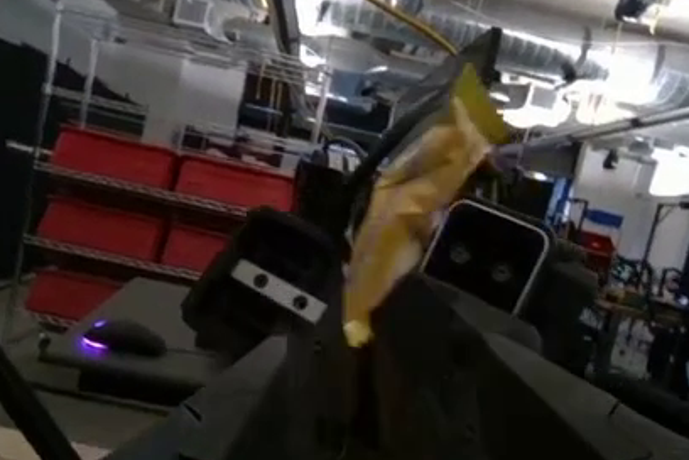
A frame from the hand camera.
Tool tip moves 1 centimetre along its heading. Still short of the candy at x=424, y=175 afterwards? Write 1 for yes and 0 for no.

1

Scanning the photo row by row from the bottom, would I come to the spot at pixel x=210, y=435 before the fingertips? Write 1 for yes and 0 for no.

1

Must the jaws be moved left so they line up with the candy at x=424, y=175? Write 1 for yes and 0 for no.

0

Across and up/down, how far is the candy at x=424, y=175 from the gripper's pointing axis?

1.3 cm right; 3.1 cm up

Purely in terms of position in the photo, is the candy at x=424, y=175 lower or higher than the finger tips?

higher

